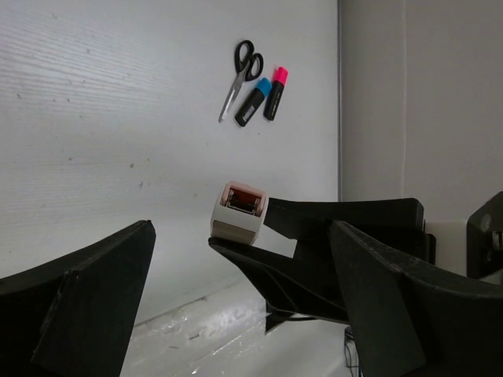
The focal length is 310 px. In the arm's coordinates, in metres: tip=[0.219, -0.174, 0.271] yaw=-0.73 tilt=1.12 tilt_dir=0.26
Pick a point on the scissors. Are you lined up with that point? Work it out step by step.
Scissors: at (244, 66)
Going straight down, the gripper lands at: (215, 223)
Error right in the image ≈ 0.275 m
Error up in the image ≈ 0.218 m
Image right, in the arm's axes = (cos(yaw), sin(yaw)) = (cos(-0.73), sin(-0.73)) = (0.745, -0.667)
Image up, in the arm's axes = (-sin(yaw), cos(yaw)) = (0.667, 0.745)
Move = error right × image right + error up × image up = 0.275 × (0.745, -0.667) + 0.218 × (0.667, 0.745) = (0.350, -0.021) m
New position = tip + move = (0.219, -0.174) + (0.350, -0.021) = (0.569, -0.195) m
Length of the move = √(0.350² + (-0.021)²) = 0.351 m
Lined up (within 0.02 m)? 0.351 ≥ 0.02, so no
